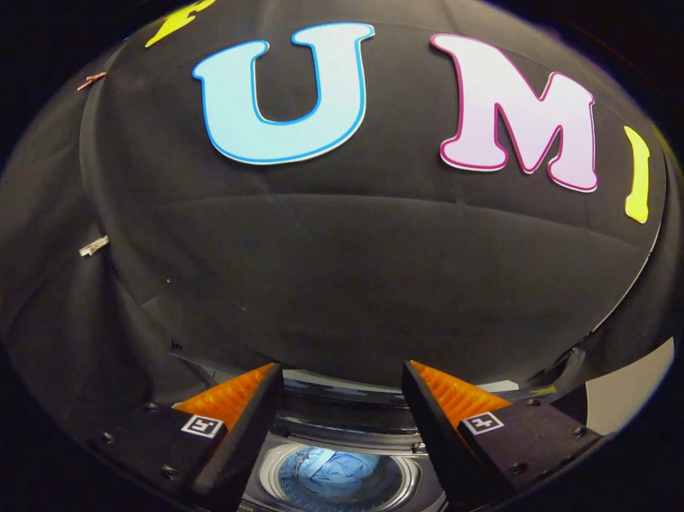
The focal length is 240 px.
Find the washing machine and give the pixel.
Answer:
(338, 478)

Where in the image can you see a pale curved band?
[338,382]

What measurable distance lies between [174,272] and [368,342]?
23.41 inches

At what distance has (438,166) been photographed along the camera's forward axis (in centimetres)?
34.3

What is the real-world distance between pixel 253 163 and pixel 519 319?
2.381ft

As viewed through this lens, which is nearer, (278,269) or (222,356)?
(278,269)

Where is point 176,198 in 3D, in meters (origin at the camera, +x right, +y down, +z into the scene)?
(-0.363, -0.152, 0.437)

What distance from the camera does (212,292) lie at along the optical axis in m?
0.600

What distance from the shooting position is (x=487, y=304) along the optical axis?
0.481 m

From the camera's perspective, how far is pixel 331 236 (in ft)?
1.466

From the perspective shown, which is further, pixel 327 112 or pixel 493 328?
pixel 493 328

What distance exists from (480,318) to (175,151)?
81.1cm

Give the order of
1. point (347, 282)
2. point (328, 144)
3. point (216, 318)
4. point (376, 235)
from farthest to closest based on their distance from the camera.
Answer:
1. point (216, 318)
2. point (347, 282)
3. point (376, 235)
4. point (328, 144)

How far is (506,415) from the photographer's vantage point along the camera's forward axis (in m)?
0.058

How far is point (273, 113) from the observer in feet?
1.071

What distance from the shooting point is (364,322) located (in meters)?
0.570

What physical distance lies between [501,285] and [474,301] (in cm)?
7.8

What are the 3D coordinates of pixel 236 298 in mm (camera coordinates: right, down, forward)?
(-278, 125, 595)

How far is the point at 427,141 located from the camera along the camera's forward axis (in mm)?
324
